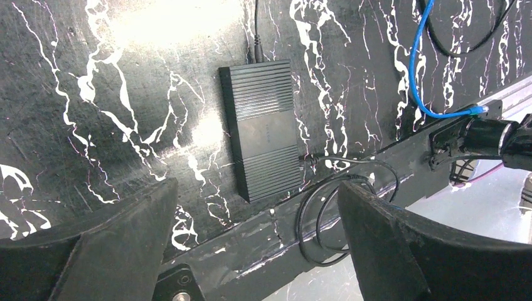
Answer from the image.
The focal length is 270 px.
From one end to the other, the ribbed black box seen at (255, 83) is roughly 13.5 cm.
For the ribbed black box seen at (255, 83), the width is 6.9 cm.
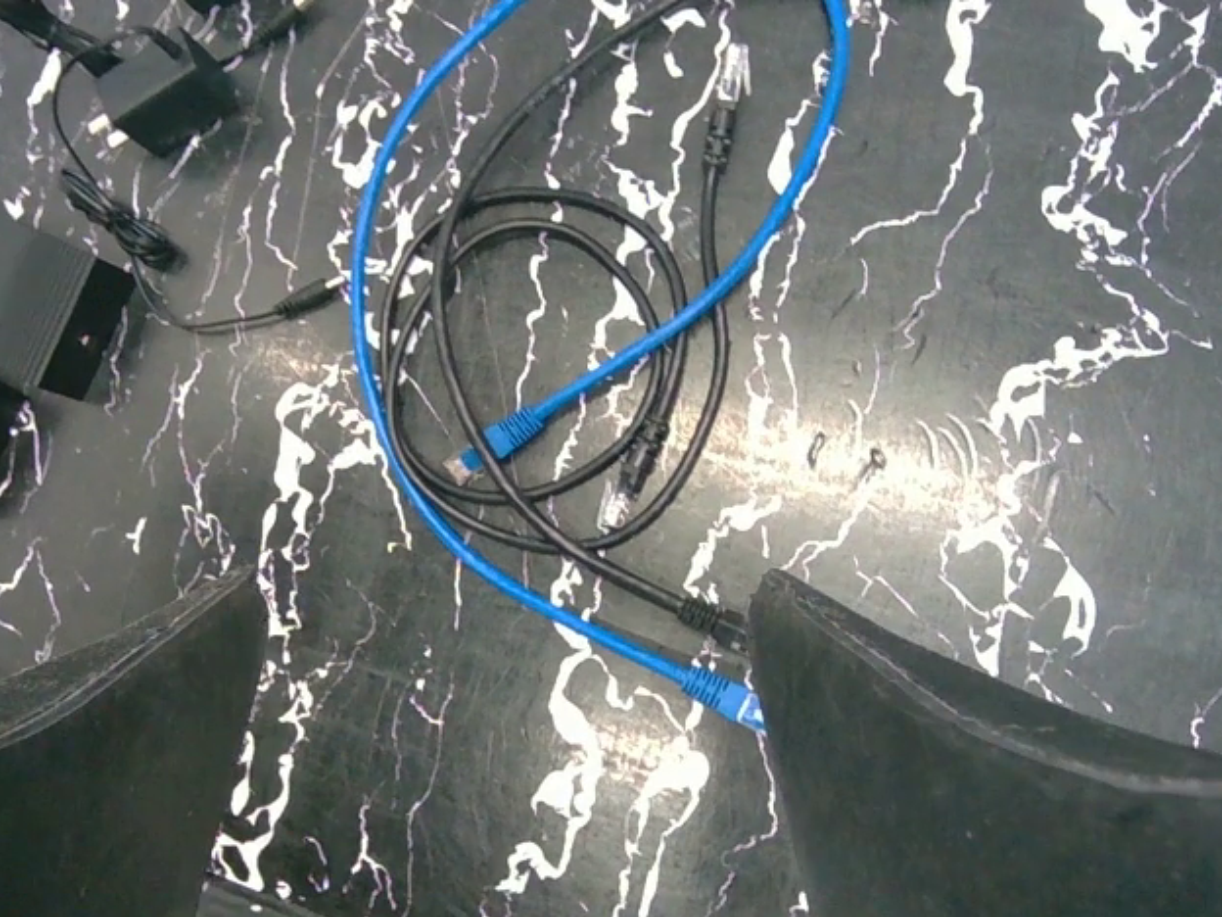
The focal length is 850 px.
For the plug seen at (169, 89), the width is 5.4 cm.
